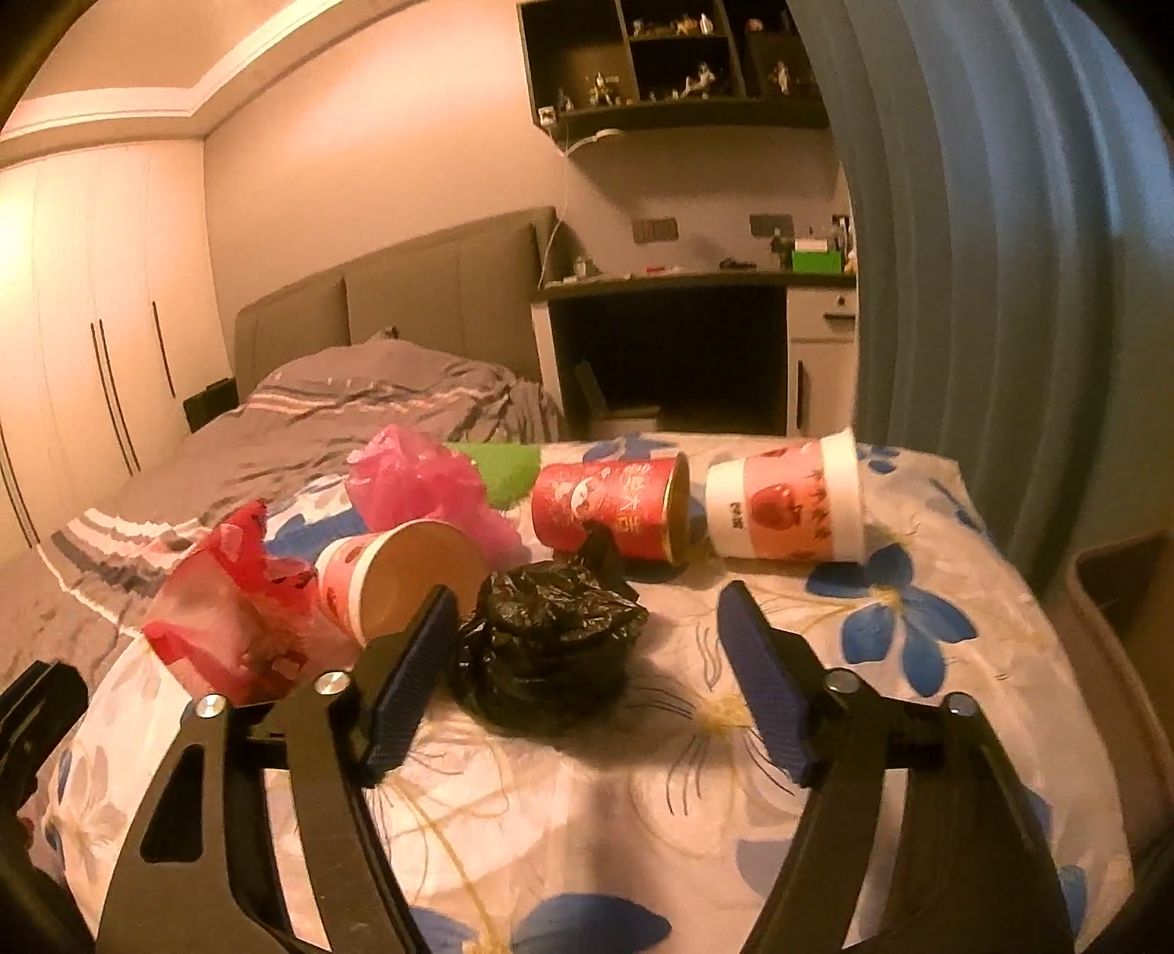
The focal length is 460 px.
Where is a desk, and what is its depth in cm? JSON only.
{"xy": [698, 279], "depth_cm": 110.1}
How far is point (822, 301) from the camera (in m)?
1.04
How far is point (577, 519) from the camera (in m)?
0.24
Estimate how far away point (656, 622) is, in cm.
20.6
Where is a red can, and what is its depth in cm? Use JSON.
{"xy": [608, 505], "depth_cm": 23.5}
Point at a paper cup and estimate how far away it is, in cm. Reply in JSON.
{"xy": [396, 579], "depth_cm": 16.8}
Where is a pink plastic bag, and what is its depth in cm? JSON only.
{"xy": [417, 478], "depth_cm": 23.6}
